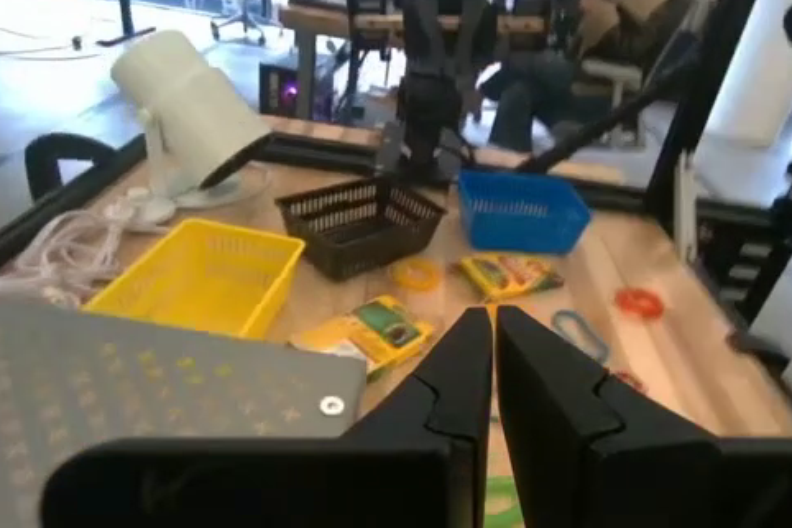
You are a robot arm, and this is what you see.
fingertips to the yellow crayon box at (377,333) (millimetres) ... 365
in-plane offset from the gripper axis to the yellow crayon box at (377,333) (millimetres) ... left 73 and down 180
